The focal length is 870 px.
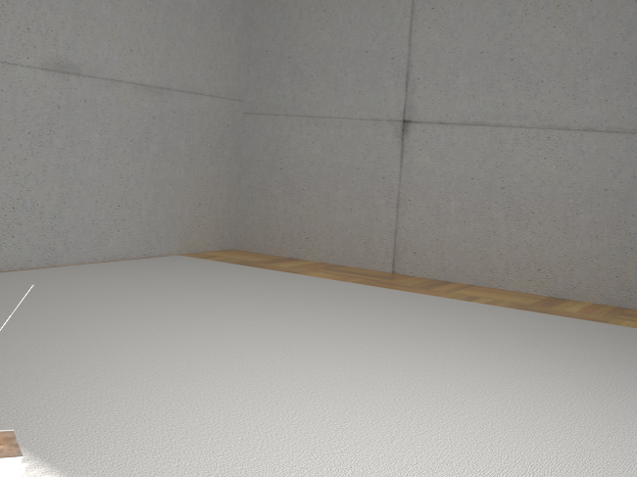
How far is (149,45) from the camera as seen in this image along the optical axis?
5789mm

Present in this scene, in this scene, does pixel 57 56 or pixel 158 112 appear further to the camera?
pixel 158 112

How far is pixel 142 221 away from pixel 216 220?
85 cm

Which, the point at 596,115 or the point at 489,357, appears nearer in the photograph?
the point at 489,357

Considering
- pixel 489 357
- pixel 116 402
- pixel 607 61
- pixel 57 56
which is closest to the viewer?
pixel 116 402

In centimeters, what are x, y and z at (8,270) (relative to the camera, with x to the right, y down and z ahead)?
(-179, 18, 502)

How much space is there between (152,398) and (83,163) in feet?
9.67

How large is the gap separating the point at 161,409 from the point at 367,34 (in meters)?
4.20

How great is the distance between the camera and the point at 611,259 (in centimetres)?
552

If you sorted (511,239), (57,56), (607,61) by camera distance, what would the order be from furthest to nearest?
(511,239) → (607,61) → (57,56)

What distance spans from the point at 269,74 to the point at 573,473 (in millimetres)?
4812

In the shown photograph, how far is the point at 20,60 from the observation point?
4866mm

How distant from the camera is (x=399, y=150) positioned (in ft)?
20.3

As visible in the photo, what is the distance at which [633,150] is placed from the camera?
5.41 m

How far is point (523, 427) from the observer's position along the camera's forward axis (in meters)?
2.81

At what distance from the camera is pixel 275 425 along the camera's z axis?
2629 millimetres

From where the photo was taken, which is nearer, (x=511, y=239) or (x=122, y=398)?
(x=122, y=398)

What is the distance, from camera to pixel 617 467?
251 cm

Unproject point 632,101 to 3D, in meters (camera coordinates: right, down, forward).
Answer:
(1.97, -0.86, 5.39)

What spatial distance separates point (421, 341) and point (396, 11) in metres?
3.01

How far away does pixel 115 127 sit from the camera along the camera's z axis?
5611 mm

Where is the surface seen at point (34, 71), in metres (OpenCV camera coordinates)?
(-1.66, -0.98, 4.97)

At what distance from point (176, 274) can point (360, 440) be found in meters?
3.02
